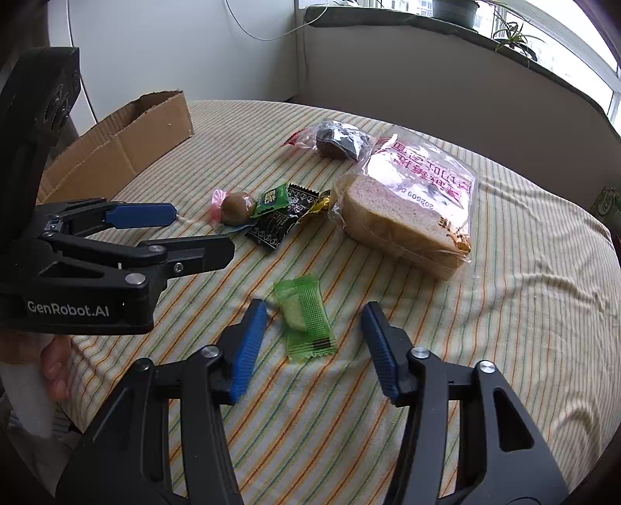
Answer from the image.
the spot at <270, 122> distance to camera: 0.26 m
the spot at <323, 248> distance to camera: 0.15 m
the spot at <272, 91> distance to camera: 0.58 m
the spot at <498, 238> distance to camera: 0.15 m
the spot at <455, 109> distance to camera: 0.47 m
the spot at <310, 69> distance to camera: 0.60 m
